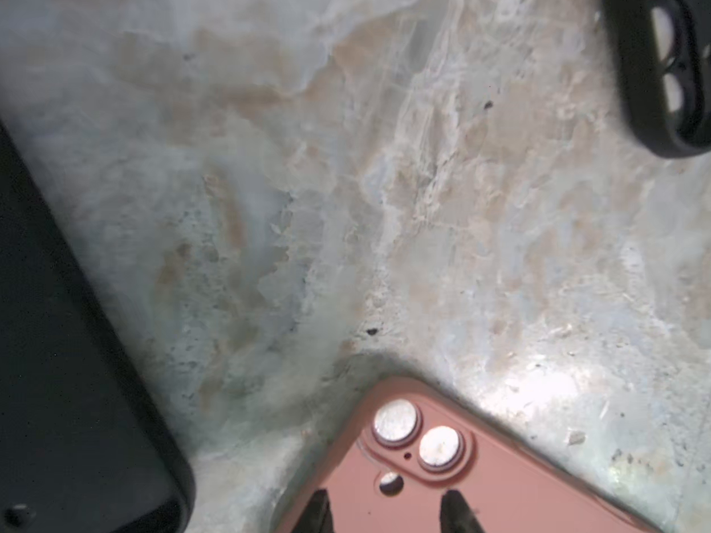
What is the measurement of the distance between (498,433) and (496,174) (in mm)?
77

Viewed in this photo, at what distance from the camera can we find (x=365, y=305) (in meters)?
0.112

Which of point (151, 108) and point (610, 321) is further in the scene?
point (610, 321)

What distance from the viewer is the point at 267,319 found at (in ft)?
0.359

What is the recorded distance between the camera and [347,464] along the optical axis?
11.5 cm

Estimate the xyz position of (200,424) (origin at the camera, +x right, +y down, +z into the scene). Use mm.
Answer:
(-44, 43, 111)

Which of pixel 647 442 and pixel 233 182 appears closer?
pixel 233 182

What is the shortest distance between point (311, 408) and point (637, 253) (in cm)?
11.4

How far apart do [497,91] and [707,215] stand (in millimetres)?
84

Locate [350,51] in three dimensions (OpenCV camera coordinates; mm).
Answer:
(-1, -52, 103)

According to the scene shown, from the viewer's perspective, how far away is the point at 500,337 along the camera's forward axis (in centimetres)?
11.8

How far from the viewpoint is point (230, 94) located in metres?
0.102

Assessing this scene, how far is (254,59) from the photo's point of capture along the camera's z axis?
101 millimetres

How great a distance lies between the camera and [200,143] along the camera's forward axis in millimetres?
102

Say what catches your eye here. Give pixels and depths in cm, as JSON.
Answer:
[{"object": "pink case", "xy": [526, 530], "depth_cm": 12.6}]

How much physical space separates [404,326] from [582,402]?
6.9cm

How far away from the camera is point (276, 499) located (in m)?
0.117
